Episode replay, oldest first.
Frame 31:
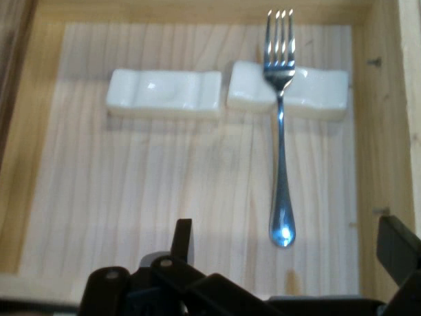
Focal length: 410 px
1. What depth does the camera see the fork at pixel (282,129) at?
~0.369 m
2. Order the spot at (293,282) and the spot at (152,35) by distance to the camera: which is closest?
The spot at (293,282)
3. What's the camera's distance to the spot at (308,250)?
~0.346 m
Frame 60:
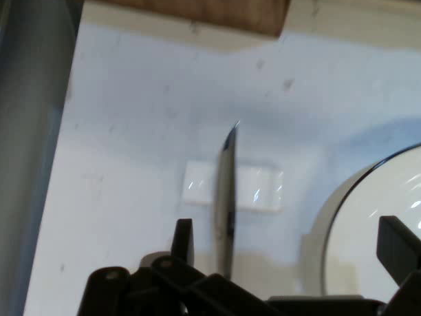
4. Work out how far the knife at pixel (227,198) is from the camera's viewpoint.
~0.310 m
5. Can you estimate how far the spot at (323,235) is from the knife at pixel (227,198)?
~0.074 m
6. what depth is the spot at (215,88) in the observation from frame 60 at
~0.337 m
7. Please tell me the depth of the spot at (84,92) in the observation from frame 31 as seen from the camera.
~0.409 m
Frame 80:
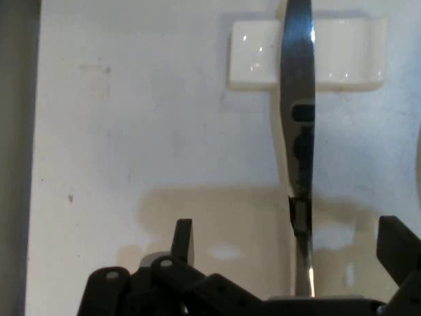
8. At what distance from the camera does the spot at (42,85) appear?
~0.249 m
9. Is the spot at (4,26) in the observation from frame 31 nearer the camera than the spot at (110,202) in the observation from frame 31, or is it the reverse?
The spot at (4,26) in the observation from frame 31
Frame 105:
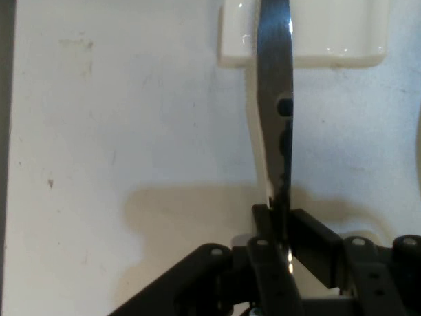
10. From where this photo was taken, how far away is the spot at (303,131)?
~0.207 m
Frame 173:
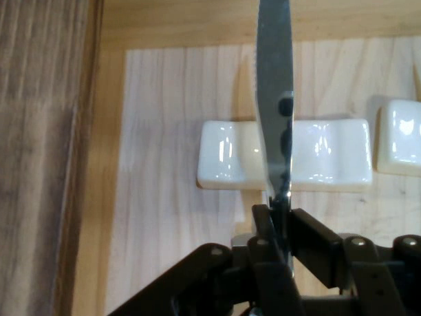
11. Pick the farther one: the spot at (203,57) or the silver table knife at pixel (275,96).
The spot at (203,57)
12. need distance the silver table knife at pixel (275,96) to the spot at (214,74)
~0.138 m
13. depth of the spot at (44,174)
~0.182 m
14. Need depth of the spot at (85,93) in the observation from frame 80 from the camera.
~0.244 m
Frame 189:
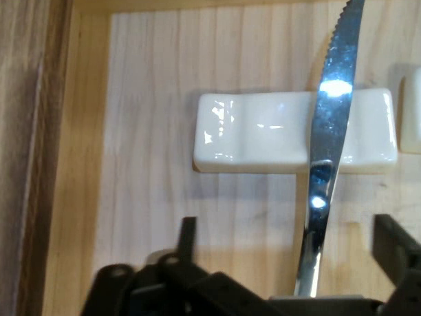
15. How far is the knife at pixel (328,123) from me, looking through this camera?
~0.219 m
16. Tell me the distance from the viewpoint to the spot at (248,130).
~0.226 m
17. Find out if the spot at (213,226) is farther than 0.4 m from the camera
No
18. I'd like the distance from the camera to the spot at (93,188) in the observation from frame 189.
~0.255 m
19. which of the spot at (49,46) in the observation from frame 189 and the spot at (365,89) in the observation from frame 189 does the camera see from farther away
The spot at (365,89) in the observation from frame 189
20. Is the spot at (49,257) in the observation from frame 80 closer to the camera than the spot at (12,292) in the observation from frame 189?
No
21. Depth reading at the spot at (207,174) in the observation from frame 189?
~0.245 m
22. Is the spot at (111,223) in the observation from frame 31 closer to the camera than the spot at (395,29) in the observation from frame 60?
No
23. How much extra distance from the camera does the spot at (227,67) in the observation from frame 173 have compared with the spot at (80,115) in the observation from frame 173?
~0.106 m
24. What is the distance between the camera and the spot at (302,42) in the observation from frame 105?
~0.193 m
